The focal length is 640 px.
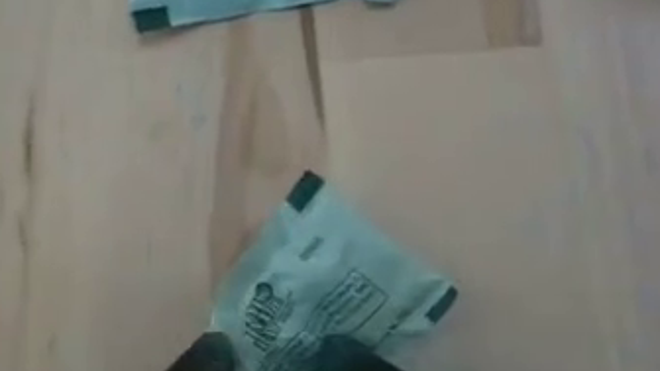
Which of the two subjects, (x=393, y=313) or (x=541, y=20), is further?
(x=541, y=20)

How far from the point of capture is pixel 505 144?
12.6cm

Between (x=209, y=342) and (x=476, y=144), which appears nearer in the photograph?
(x=209, y=342)

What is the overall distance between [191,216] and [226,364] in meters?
0.032

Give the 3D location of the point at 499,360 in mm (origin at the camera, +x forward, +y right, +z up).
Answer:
(114, 29, -31)

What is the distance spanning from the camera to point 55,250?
10.9 cm

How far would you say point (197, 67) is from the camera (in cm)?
12.3

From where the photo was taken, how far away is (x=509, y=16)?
5.27 inches

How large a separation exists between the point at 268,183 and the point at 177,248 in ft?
0.067

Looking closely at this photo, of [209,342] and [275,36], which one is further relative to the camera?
[275,36]

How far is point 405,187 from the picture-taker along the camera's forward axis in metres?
0.121

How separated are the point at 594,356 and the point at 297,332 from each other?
5.2 centimetres

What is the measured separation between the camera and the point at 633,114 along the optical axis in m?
0.131

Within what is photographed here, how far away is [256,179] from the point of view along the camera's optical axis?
4.65 inches

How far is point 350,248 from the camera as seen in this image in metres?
0.114

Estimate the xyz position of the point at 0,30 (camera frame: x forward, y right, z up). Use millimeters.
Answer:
(120, -65, 31)

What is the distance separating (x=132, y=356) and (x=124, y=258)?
1.8 cm

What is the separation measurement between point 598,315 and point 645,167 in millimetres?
29

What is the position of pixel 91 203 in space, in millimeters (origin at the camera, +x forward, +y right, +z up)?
(113, -44, -3)

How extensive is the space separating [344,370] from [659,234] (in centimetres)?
6.7

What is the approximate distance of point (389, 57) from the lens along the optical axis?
12.8cm
